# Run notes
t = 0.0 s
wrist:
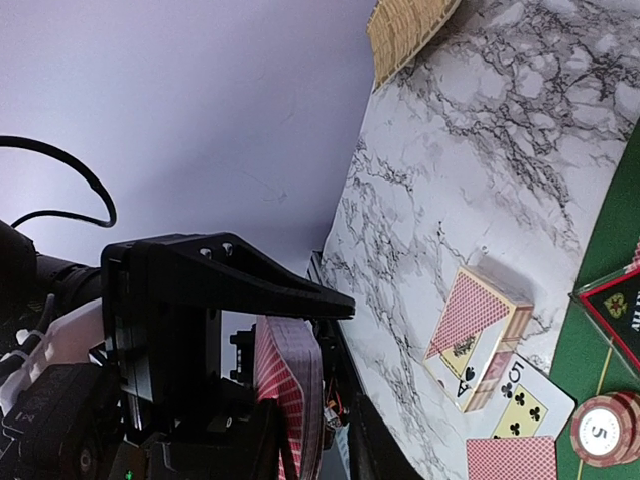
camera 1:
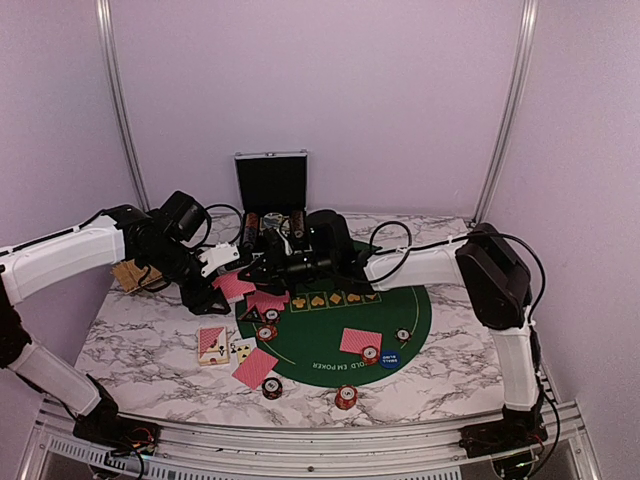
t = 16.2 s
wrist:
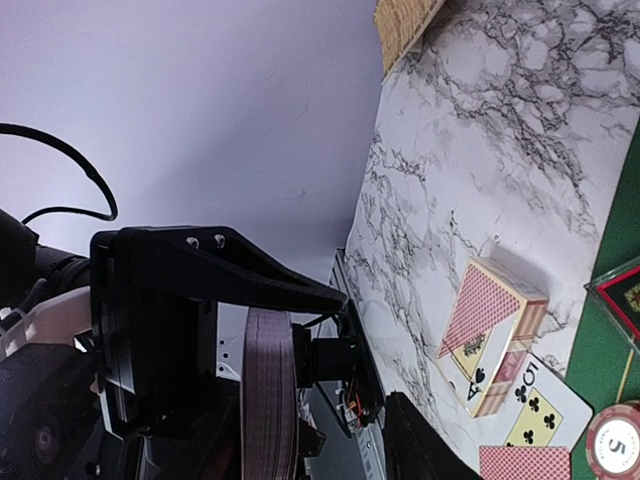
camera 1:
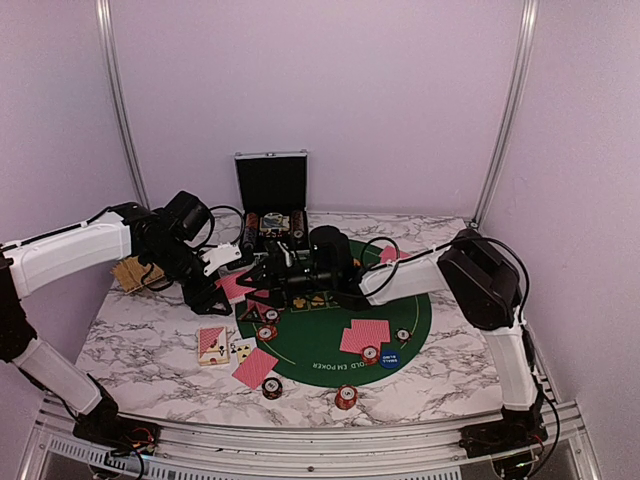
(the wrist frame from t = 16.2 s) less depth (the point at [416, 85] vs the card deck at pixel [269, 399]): the card deck at pixel [269, 399]
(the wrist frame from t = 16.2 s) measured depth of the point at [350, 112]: 507 millimetres
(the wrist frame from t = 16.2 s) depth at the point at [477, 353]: 201 millimetres
